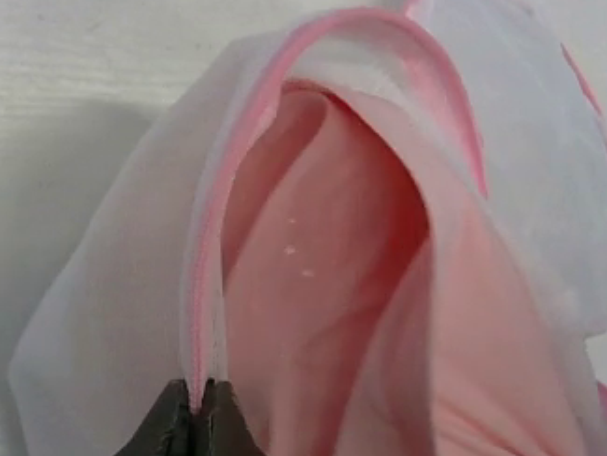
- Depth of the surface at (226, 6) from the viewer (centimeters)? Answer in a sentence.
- Along the camera's viewing axis, the surface at (226, 6) is 26.0 centimeters out.
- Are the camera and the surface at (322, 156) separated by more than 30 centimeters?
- No
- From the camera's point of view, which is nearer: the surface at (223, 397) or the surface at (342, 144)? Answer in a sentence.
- Of the surface at (223, 397) and the surface at (342, 144), the one in front from the camera's view is the surface at (223, 397).
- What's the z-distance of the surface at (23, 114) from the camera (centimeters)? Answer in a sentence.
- Seen from the camera, the surface at (23, 114) lies at a depth of 22.0 centimeters.
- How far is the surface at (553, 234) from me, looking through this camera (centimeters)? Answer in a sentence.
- The z-distance from the camera to the surface at (553, 234) is 35.4 centimeters.
